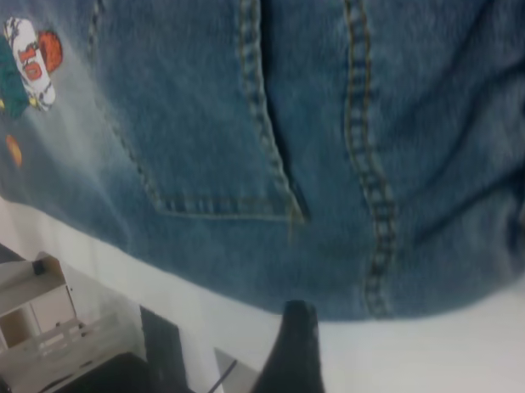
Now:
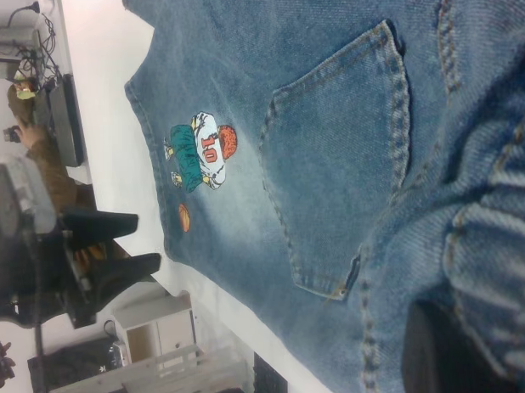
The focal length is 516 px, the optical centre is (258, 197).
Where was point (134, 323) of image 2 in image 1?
[5, 310]
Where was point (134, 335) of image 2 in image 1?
[7, 321]
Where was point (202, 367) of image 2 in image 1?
[87, 338]
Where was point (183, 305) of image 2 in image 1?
[56, 281]
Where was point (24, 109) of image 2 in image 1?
out of view
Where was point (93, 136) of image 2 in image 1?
out of view
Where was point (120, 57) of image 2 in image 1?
out of view
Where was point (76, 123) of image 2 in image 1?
out of view
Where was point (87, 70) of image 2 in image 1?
out of view
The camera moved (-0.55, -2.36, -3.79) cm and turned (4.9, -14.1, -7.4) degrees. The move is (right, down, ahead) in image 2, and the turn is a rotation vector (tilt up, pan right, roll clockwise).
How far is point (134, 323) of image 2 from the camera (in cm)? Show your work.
Match in image 1: (5, 310)
Lens distortion: small
With the camera's turn undone = (5, 310) rotated by (-4.9, 14.1, 7.4) degrees = (131, 322)
Parallax in x = 131 - 134 = -3 px, too small to triangulate
Depth by eye ~ 341.5 cm
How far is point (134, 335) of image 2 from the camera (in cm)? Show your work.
Match in image 1: (7, 321)
Lens distortion: small
With the camera's turn undone = (7, 321) rotated by (-4.9, 14.1, 7.4) degrees = (131, 332)
Parallax in x = 131 - 134 = -3 px, too small to triangulate
Depth by eye ~ 338.8 cm
